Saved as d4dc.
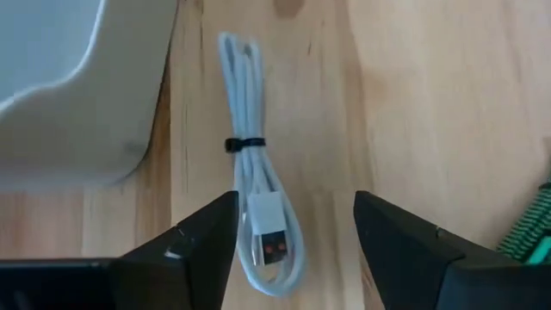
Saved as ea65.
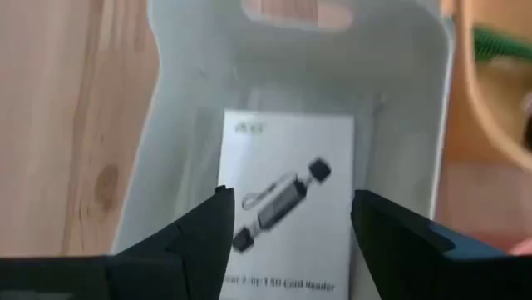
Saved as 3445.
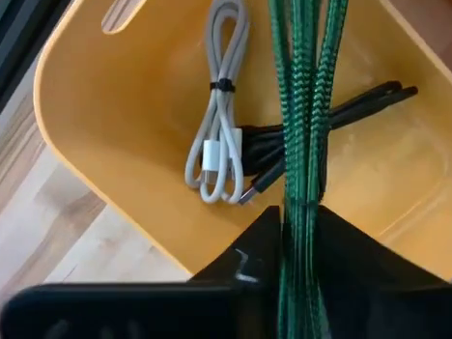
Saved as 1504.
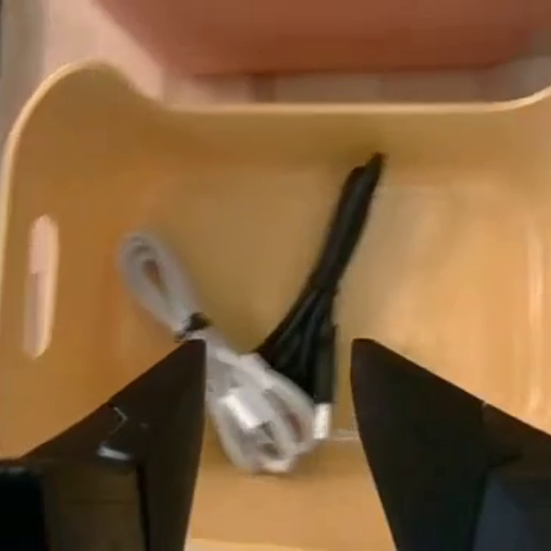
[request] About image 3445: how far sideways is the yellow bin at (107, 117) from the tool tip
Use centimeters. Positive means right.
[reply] -9.3
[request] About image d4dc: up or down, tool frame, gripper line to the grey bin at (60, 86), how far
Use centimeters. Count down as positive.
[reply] -4.8
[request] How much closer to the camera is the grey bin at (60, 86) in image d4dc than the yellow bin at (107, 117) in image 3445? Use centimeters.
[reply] 8.0
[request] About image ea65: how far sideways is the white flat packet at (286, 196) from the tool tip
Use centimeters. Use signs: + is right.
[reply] -0.1
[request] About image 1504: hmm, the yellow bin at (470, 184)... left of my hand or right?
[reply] right
